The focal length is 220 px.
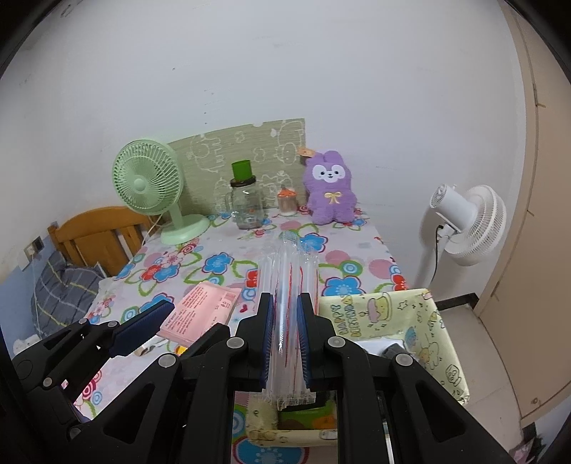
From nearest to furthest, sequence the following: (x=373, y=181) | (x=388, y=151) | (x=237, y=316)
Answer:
(x=237, y=316) → (x=388, y=151) → (x=373, y=181)

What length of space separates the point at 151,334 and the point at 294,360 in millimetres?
92

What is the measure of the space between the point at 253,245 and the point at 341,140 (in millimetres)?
411

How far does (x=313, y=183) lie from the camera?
1.902ft

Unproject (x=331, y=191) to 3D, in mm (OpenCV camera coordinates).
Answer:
(124, -141, 560)

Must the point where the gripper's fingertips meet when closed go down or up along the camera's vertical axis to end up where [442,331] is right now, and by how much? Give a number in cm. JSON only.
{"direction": "down", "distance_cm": 5.3}

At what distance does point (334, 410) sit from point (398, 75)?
813 mm

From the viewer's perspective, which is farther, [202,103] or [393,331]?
[202,103]

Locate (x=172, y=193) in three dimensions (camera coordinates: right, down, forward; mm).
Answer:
(-284, -131, 503)

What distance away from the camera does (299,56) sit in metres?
0.463

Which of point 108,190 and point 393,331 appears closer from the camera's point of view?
point 393,331

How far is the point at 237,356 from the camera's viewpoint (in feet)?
0.238

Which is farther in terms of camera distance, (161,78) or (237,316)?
(161,78)

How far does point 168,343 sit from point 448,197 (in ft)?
2.539

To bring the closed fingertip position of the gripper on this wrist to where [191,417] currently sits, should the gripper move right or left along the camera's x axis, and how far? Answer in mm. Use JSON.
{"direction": "left", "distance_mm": 26}

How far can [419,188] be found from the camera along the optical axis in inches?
26.06

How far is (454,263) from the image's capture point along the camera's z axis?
0.854m

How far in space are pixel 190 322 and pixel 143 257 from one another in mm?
549

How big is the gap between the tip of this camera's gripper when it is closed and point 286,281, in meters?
0.015

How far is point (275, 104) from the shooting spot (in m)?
0.550

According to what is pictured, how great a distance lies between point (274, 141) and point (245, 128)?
97mm

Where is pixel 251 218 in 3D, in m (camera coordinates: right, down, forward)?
(-0.089, -0.073, 0.593)

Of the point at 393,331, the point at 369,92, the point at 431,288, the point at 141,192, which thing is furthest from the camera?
the point at 431,288

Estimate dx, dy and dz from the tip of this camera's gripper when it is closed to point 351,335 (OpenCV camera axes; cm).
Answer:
(8.6, 8.0, 12.9)

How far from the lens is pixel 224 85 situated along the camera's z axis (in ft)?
1.688

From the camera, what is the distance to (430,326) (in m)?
0.193

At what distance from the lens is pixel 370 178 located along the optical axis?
2.172 ft
